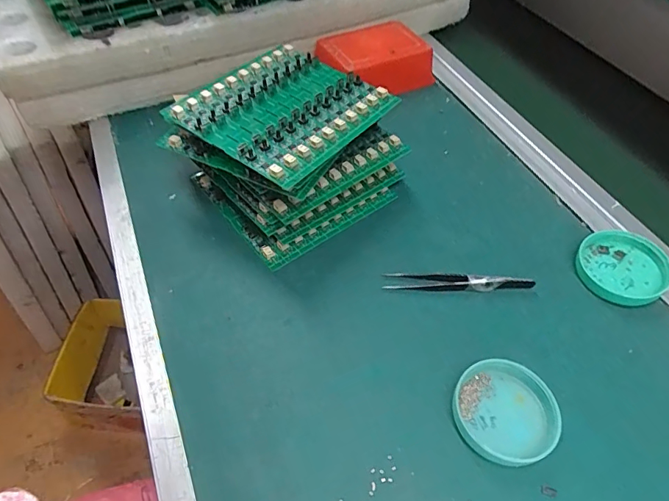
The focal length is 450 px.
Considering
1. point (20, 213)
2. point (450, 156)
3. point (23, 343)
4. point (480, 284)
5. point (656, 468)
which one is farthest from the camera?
point (23, 343)

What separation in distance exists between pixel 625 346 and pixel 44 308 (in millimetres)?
1104

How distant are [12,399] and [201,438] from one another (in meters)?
1.089

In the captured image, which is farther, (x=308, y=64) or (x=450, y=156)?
(x=450, y=156)

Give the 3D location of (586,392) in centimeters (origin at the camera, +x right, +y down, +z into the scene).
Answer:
(17.1, 9.7, 30.7)

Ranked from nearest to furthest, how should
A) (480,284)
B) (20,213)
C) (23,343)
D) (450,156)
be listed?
1. (480,284)
2. (450,156)
3. (20,213)
4. (23,343)

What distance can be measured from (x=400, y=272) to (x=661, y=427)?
20.0 cm

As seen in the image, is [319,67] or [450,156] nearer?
[319,67]

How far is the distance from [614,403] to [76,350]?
1.079 meters

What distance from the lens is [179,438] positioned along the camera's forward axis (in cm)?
28.2

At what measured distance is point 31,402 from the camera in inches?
42.90

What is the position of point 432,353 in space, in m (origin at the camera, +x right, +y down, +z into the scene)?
(0.070, 0.074, 0.323)

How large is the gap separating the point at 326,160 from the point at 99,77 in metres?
0.283

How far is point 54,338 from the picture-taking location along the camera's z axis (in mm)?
1069

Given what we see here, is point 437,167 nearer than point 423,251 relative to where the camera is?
No

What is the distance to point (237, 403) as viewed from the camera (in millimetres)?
298

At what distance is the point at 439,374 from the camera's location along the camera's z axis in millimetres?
312

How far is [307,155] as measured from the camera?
0.326 metres

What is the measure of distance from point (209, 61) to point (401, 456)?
450 mm

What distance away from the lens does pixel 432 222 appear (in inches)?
16.10

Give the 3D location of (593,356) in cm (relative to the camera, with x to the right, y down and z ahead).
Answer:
(18.6, 7.6, 32.5)

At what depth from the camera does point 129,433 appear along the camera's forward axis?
38.52 inches

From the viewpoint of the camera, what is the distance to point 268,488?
26.6 centimetres
